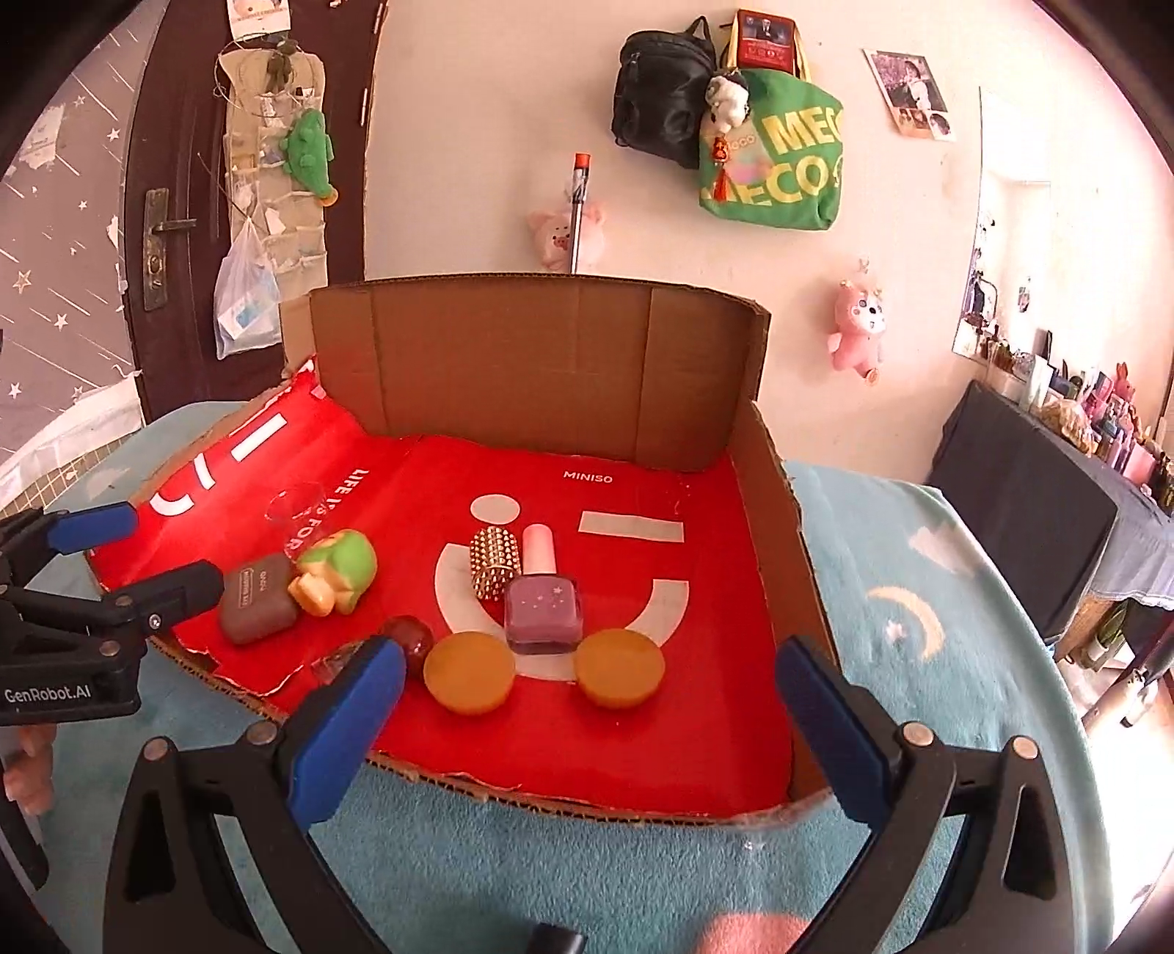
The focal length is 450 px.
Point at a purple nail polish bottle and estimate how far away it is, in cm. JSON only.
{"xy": [544, 606], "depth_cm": 19.6}
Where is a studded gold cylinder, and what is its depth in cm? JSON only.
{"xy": [496, 562], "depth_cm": 21.4}
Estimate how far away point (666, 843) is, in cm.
12.9
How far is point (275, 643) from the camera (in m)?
0.178
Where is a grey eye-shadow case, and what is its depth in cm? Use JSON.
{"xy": [257, 599], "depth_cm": 17.7}
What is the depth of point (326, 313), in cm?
30.2
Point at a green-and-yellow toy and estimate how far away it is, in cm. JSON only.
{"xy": [338, 573], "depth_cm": 18.2}
